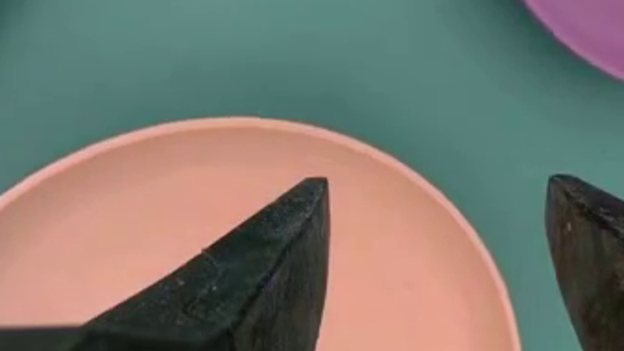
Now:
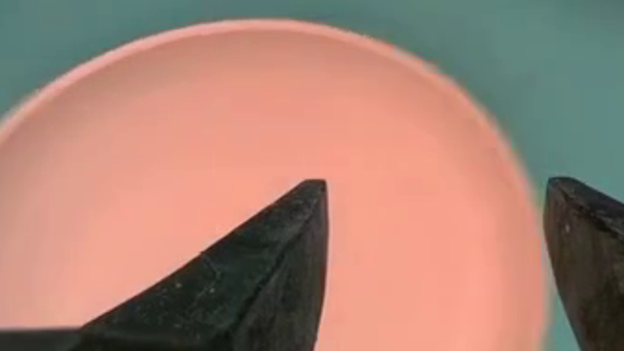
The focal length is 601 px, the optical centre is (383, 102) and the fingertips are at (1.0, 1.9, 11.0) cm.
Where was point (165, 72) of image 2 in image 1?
[153, 164]
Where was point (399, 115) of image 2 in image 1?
[381, 216]
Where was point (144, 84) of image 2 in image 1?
[132, 174]
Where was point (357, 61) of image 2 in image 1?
[345, 162]
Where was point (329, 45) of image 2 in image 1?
[318, 145]
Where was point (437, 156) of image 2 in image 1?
[416, 257]
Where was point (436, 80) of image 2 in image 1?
[420, 183]
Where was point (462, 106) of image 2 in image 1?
[443, 208]
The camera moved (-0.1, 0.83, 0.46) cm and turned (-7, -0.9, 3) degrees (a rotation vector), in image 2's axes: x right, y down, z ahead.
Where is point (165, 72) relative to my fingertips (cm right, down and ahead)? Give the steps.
In image 1: (153, 164)
Lens distortion: small
Without the rotation = (153, 164) rotated by (7, 0.9, -3) degrees = (167, 102)
Shift in y = 102 - 72 = 30 px
Pixels from centre = 102 - 102 = 0 px
Depth = (focal length * move down - pixels from centre * move ahead) / shift = (601 * 0.83 - 0 * 0.46) / 30 = (498.83 - 0) / 30 = 498.83 / 30 = 16.6 cm
Right of the camera = (x - centre x) * depth / focal length = (165 - 383) * 16.6 / 601 = -6.0 cm
Down from the camera = (y - centre y) * depth / focal length = (72 - 102) * 16.6 / 601 = -0.8 cm
Offset = (right, down, depth) - fingertips = (-6.0, -0.8, 16.6) - (1.0, 1.9, 11.0) = (-7.0, -2.7, 5.6) cm
Is that point where the fingertips would close? no
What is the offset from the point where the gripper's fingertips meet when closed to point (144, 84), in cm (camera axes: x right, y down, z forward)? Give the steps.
In image 1: (132, 174)
Lens distortion: small
Without the rotation = (132, 174) rotated by (7, 0.9, -3) degrees = (147, 113)
Shift in y = 113 - 84 = 29 px
Pixels from centre = 113 - 102 = 11 px
Depth = (focal length * move down - pixels from centre * move ahead) / shift = (601 * 0.83 - 11 * 0.46) / 29 = (498.83 - 5.06) / 29 = 493.77 / 29 = 17.0 cm
Right of the camera = (x - centre x) * depth / focal length = (144 - 383) * 17.0 / 601 = -6.8 cm
Down from the camera = (y - centre y) * depth / focal length = (84 - 102) * 17.0 / 601 = -0.5 cm
Offset = (right, down, depth) - fingertips = (-6.8, -0.5, 17.0) - (1.0, 1.9, 11.0) = (-7.8, -2.4, 6.0) cm
Is that point where the fingertips would close? no
